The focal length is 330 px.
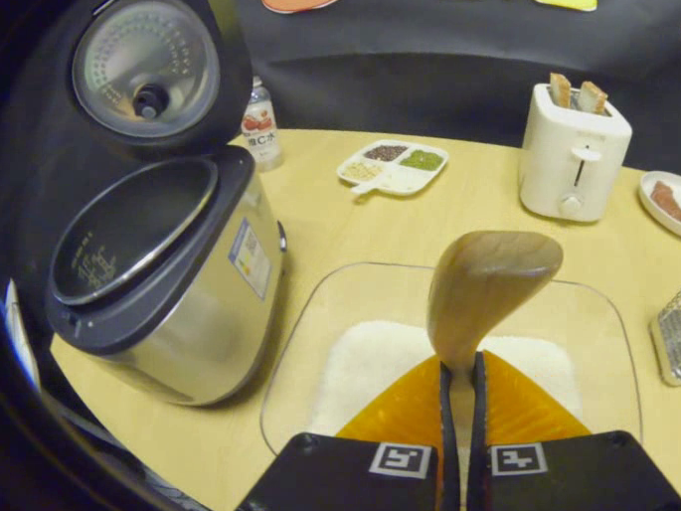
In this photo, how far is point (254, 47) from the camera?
644mm

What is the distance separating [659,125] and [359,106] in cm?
73.5

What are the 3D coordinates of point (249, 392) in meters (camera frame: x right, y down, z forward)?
(-0.102, 0.148, 0.281)

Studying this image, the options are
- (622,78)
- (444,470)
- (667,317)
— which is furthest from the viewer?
(622,78)

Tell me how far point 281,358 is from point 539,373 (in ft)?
0.790

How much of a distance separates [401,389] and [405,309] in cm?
20.8

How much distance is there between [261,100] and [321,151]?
190mm

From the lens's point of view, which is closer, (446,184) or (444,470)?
(444,470)

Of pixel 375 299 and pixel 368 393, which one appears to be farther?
pixel 375 299

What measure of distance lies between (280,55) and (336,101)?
8.53 inches

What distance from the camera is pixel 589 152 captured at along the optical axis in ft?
0.884

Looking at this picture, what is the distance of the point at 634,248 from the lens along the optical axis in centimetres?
29.2

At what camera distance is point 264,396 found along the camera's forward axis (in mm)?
276

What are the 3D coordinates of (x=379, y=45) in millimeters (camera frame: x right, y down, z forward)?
(38, -519, 566)

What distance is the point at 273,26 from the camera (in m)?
0.592

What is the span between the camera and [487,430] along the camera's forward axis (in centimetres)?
7.5

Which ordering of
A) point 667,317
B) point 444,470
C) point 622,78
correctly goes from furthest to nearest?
point 622,78
point 667,317
point 444,470

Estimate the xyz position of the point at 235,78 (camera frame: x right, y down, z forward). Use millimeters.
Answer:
(-104, -157, 219)

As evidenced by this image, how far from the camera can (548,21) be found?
377 millimetres

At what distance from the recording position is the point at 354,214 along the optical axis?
454mm

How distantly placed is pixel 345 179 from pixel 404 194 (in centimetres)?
10.6

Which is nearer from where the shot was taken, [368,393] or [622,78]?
[368,393]

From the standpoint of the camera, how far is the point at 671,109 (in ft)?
1.131
